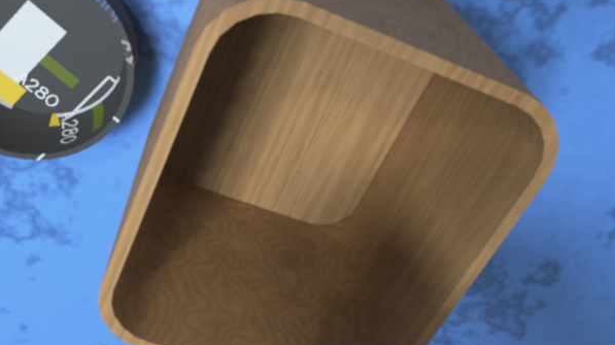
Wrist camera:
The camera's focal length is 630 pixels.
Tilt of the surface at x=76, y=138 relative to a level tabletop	86°
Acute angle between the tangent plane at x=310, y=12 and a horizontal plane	0°
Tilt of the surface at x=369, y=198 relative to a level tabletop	90°
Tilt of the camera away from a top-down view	33°
